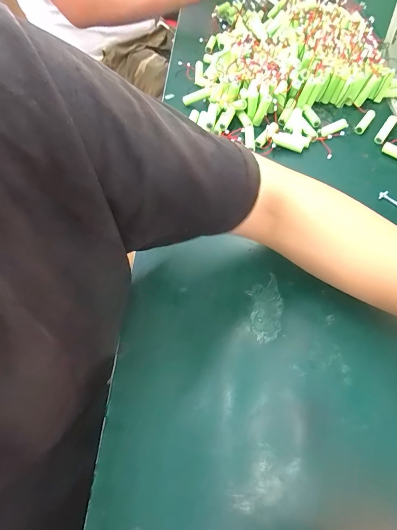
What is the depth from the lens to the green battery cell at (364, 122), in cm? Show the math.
Edge pixels: (374, 110), (356, 133)
Real span across the view ≈ 4.7 cm
Apparent span = √((374 - 356)² + (133 - 110)²) = 29 px
Focal length ≈ 320 px
Distance = focal length × real span / apparent span = 320 × 4.7 / 29 = 51.9 cm
